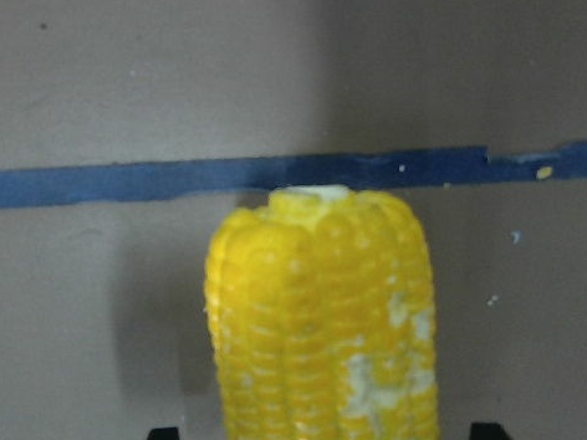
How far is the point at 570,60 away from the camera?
0.151 meters

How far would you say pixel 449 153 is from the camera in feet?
0.505

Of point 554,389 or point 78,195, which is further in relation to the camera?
point 554,389

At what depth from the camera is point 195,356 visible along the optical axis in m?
0.162

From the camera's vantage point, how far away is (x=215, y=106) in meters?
0.148

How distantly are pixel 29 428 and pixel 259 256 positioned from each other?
0.327 feet

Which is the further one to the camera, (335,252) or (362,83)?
(362,83)

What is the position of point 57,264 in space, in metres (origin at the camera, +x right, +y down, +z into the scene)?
(-0.064, 0.012, 0.154)

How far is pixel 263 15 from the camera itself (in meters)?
0.144

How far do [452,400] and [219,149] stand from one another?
100 mm

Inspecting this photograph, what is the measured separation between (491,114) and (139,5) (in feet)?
0.305

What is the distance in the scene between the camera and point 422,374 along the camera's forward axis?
12.4cm

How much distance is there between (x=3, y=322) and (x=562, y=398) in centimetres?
16.3

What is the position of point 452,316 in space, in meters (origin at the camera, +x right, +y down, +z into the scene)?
(0.045, 0.027, 0.164)

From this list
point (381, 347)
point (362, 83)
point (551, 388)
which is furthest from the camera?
point (551, 388)

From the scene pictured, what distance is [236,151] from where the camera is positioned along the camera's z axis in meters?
0.150

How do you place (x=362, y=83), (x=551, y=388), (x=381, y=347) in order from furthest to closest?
(x=551, y=388), (x=362, y=83), (x=381, y=347)

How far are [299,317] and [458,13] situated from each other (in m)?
0.087

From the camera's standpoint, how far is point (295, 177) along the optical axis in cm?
15.3

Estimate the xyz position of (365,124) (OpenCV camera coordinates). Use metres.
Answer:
(0.018, -0.025, 0.151)

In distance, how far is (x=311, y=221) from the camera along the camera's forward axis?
0.121m

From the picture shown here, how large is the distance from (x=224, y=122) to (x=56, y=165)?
1.77 inches

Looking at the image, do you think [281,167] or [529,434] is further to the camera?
[529,434]
